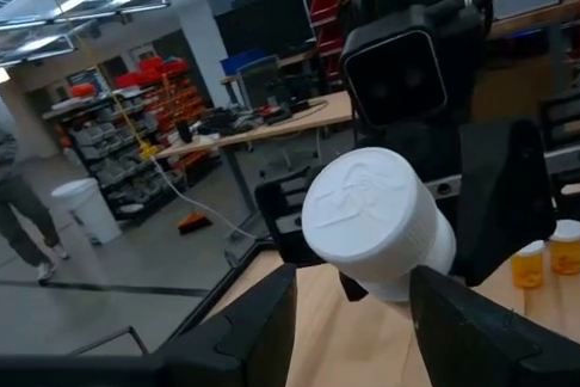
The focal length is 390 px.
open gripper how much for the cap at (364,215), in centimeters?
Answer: roughly 3.6 centimeters
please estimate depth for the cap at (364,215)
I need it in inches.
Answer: Maybe 3.9 inches.
